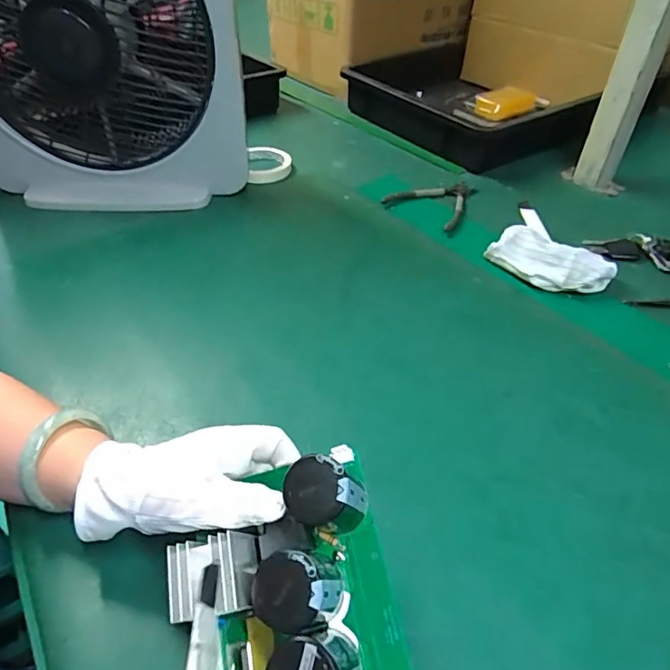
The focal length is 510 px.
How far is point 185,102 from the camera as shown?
60.9 cm

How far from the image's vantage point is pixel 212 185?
26.90 inches

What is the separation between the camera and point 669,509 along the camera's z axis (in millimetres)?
397

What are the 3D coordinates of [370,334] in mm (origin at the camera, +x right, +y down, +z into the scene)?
(34, -3, 516)

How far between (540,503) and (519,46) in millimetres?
890

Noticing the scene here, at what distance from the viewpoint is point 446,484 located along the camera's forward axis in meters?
0.406

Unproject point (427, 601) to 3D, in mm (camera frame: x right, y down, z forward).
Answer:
(58, 170, 343)

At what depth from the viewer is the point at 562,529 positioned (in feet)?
1.252

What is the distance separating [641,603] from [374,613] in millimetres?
190

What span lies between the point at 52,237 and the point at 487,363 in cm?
53.3

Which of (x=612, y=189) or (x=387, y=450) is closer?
(x=387, y=450)

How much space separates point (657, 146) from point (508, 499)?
0.767 metres

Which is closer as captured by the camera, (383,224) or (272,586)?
(272,586)

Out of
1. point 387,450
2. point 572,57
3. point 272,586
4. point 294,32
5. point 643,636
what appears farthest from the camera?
point 294,32

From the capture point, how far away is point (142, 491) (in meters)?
0.301

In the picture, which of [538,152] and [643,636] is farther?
[538,152]

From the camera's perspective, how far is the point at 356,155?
83.0 centimetres

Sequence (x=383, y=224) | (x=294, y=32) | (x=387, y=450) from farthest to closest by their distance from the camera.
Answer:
(x=294, y=32) → (x=383, y=224) → (x=387, y=450)

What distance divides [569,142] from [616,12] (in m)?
0.234

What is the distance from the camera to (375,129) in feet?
2.929

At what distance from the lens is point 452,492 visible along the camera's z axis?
1.322ft

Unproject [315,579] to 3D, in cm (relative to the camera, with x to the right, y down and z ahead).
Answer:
(-1.0, 11.3, 24.3)

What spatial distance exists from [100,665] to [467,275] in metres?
0.485
